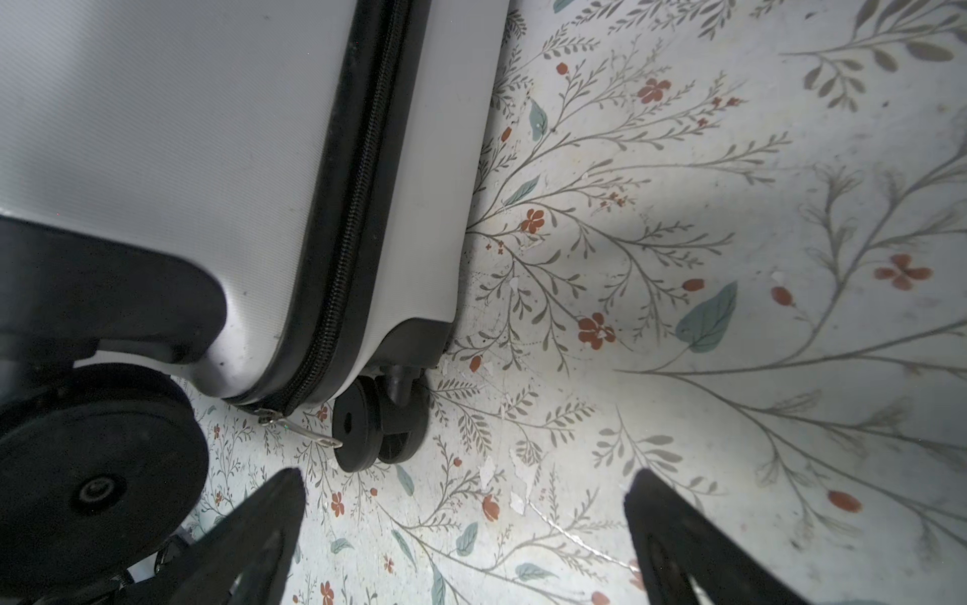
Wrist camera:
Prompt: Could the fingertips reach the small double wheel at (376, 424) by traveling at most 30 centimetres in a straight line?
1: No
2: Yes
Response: 2: Yes

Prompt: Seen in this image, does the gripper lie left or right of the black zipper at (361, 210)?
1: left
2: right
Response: 2: right

